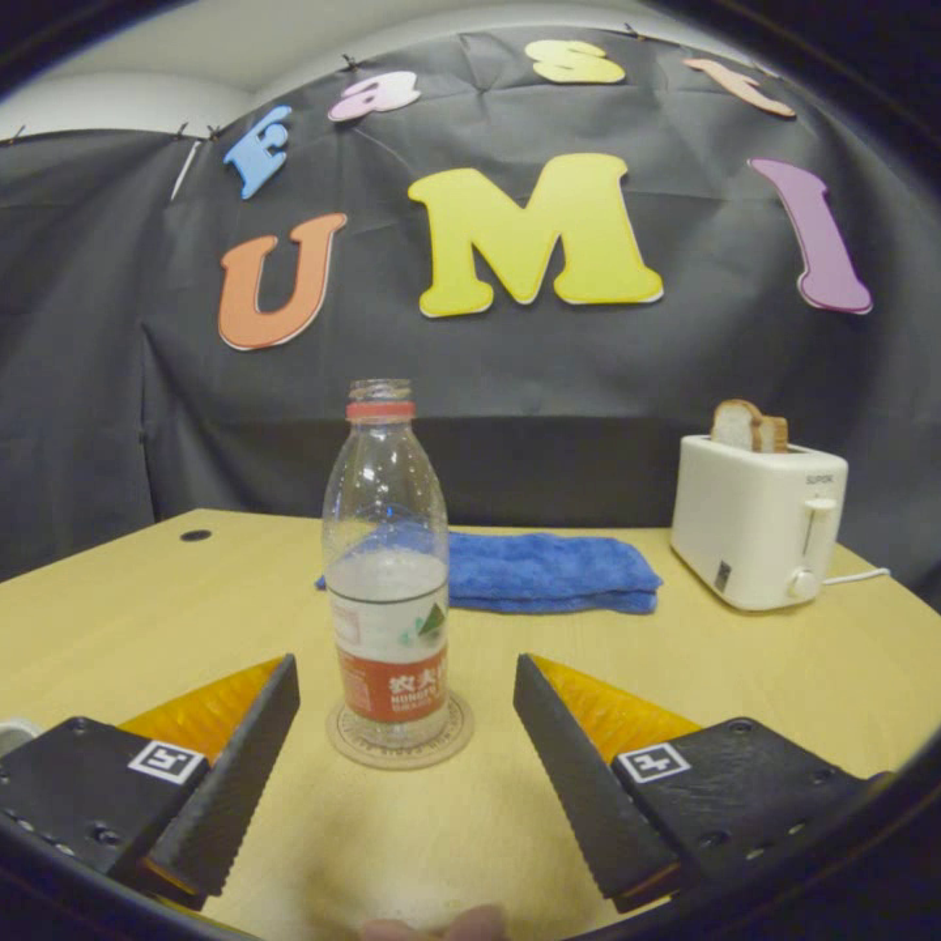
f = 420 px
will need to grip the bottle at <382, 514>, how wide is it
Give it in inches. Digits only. 2.2
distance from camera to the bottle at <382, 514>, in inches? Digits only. 6.8
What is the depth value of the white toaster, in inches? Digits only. 10.6
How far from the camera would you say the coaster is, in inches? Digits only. 7.6
